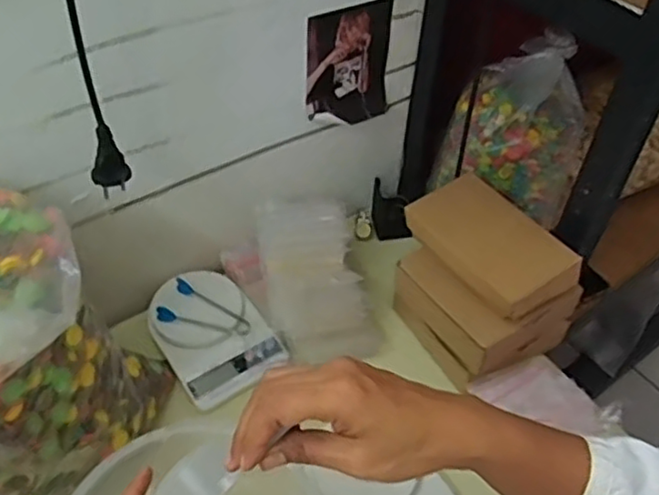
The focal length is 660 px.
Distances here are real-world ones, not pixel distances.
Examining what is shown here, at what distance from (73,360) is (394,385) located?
0.312 metres

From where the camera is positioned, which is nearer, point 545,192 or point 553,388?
point 553,388

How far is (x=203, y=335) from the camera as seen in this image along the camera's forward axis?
813 millimetres

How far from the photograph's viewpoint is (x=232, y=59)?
70.4 centimetres

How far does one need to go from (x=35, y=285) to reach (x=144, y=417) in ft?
0.860

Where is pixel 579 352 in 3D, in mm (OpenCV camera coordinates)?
(595, 250, 1563)

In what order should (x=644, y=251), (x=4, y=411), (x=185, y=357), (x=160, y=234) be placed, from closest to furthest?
(x=4, y=411)
(x=185, y=357)
(x=160, y=234)
(x=644, y=251)

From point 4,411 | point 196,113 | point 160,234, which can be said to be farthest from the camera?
point 160,234

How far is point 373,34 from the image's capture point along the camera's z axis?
2.571 feet

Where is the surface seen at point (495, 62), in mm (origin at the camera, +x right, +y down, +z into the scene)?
(233, -259, 919)

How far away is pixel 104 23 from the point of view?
1.951ft

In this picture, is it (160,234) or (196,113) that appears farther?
(160,234)

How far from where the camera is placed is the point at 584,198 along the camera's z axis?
28.79 inches

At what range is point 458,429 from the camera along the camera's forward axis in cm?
37.9

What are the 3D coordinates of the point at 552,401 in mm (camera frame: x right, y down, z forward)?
(255, 176, 752)

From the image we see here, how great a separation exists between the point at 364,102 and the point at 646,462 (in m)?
0.556

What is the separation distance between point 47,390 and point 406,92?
0.577 meters

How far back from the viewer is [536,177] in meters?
0.853

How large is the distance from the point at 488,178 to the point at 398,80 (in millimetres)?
174

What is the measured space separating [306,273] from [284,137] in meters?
0.170

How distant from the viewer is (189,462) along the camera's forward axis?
0.411 m

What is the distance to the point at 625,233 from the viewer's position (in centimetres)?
105.5

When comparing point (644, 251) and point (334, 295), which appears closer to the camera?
point (334, 295)
